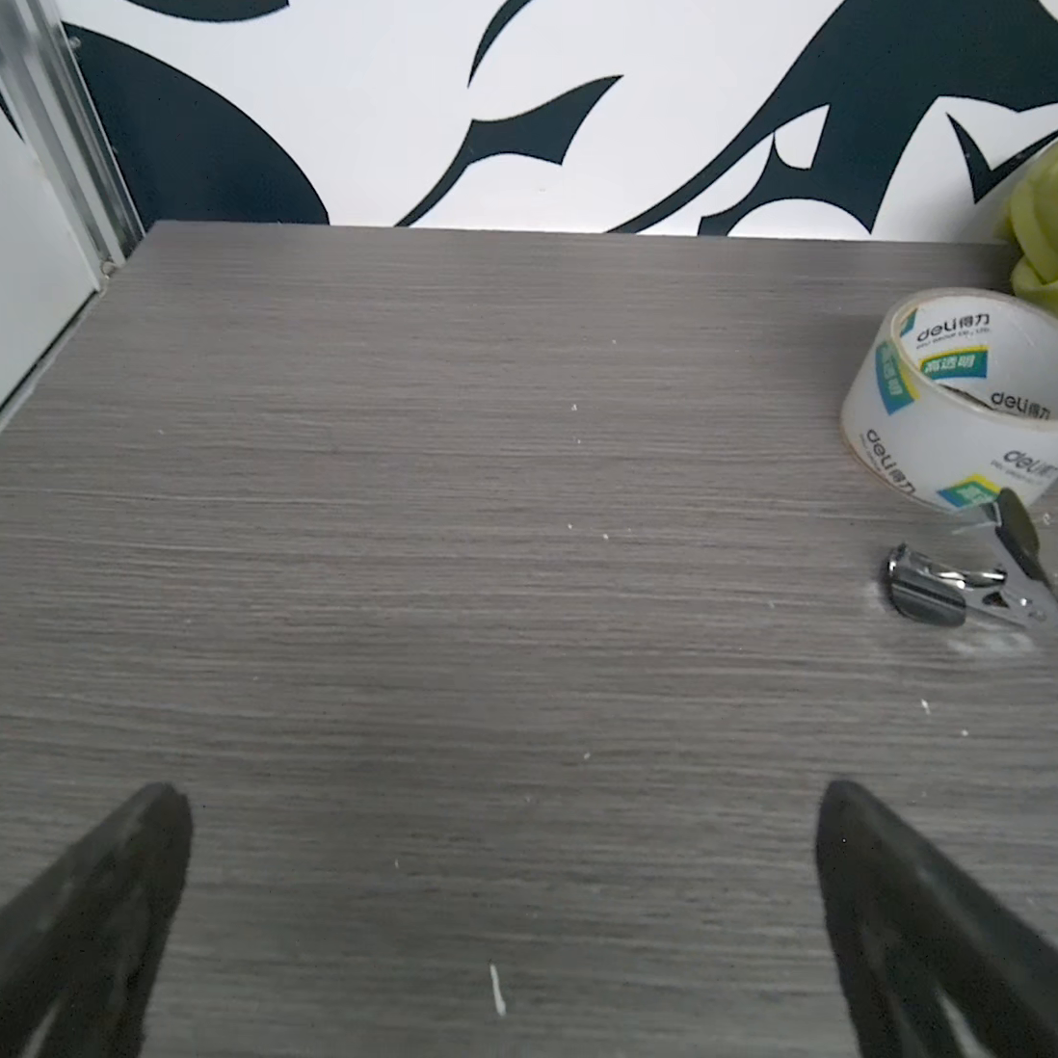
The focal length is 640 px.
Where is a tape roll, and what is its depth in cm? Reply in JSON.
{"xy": [947, 397], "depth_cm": 24.9}
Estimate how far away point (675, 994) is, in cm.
17.1
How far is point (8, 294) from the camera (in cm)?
40.5
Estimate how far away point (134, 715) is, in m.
0.22
